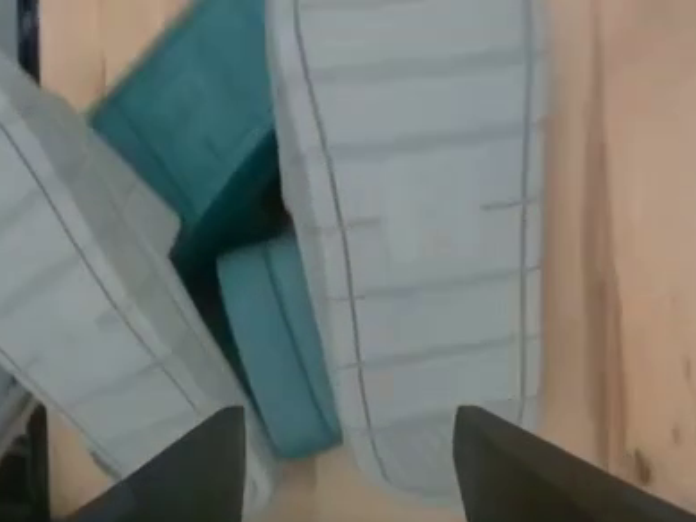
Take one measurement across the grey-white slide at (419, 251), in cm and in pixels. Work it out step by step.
True size ≈ 8.5 cm
Edges: (303, 251), (539, 251)
Apparent size = 539 − 303 = 236 px
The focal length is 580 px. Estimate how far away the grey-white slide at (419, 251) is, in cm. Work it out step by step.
Distance = focal length × true size ÷ apparent size = 580 × 8.5 ÷ 236 = 20.9 cm
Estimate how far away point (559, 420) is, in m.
0.25
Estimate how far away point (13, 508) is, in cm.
37.9
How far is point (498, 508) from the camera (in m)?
0.09
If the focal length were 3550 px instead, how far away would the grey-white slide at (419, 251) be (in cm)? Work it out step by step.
Distance = focal length × true size ÷ apparent size = 3550 × 8.5 ÷ 236 = 127.9 cm
